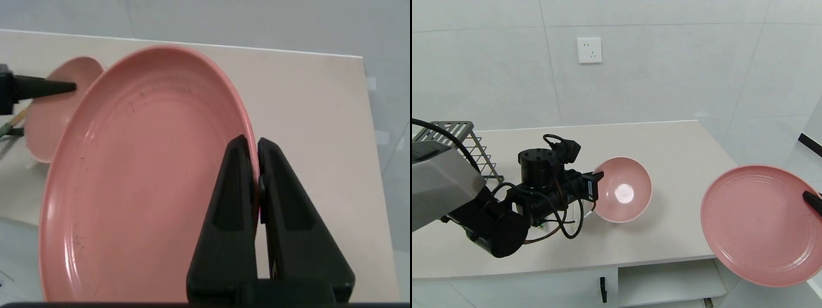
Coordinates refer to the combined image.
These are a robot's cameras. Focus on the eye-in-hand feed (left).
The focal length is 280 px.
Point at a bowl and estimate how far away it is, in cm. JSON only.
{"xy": [56, 111], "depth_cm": 36.6}
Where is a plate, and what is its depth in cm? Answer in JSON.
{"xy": [143, 189], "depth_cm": 16.6}
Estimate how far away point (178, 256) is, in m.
0.14
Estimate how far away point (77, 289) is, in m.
0.16
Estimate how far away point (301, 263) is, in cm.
6.9
